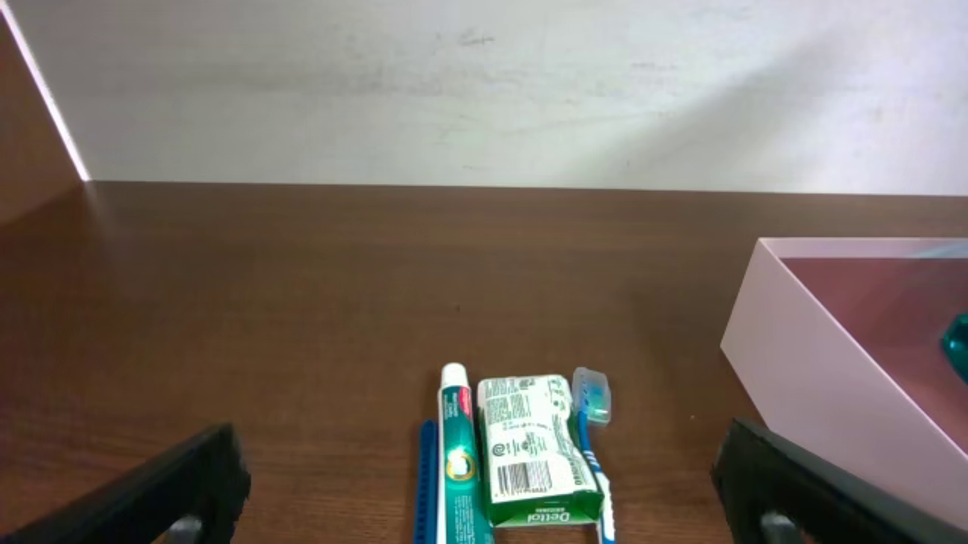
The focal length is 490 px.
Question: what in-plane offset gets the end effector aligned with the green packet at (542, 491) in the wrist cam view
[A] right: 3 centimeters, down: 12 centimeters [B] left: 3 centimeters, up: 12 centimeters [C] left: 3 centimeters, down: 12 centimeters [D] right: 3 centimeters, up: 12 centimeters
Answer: A

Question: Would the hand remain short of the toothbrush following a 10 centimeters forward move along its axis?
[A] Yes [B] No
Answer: A

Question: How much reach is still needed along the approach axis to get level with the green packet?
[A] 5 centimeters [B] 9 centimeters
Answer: B

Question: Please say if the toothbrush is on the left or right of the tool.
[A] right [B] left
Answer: A

